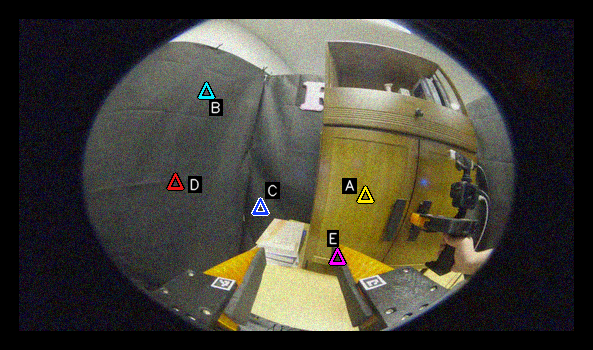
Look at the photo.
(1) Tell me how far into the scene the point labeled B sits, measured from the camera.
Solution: 63.0 cm
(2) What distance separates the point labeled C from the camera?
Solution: 102.8 cm
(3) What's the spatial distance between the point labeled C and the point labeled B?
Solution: 100.6 cm
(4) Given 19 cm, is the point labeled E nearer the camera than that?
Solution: yep
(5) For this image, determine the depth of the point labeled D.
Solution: 56.7 cm
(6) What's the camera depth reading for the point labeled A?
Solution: 38.7 cm
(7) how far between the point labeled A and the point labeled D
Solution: 85.9 cm
